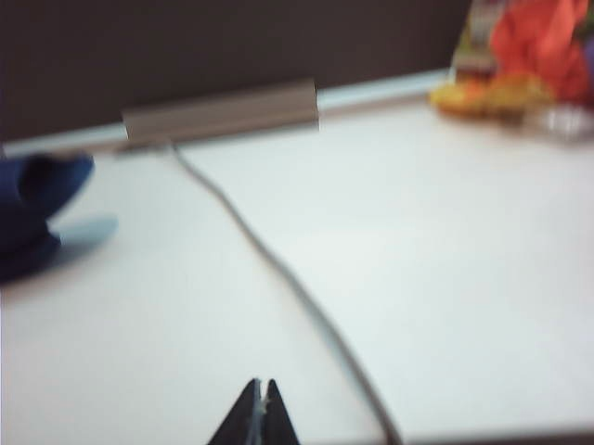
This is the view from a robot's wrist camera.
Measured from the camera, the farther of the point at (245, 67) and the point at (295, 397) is the point at (245, 67).
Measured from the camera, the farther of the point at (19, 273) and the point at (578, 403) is the point at (19, 273).
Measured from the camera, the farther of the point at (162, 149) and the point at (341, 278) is the point at (162, 149).
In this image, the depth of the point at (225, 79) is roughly 792 millimetres.
